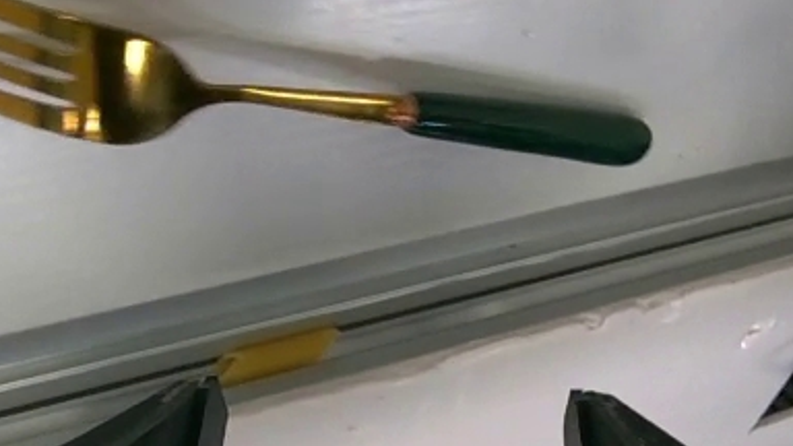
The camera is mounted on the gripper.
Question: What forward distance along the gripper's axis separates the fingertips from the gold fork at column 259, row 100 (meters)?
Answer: approximately 0.062 meters

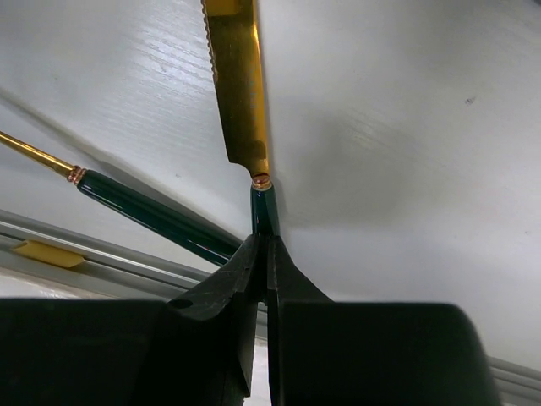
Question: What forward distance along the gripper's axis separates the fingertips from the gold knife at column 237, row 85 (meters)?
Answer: approximately 0.021 meters

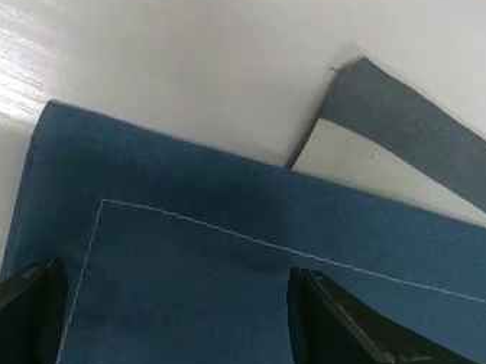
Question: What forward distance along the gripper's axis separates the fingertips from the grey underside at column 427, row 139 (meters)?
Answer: approximately 0.037 meters

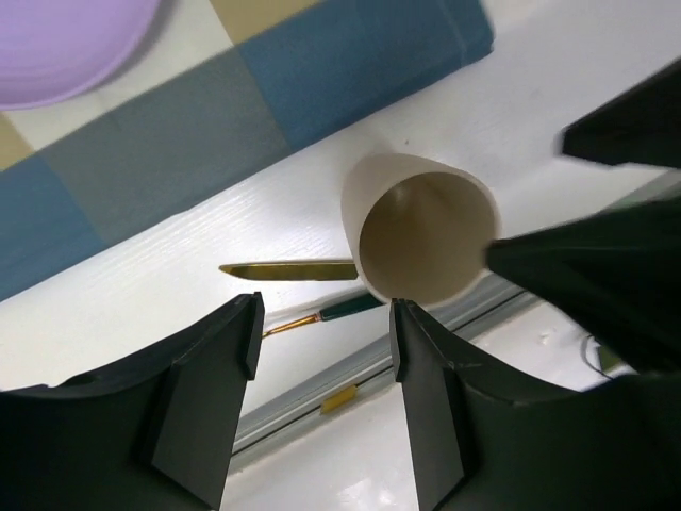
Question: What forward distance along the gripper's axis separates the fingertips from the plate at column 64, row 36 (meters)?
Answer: approximately 0.162 meters

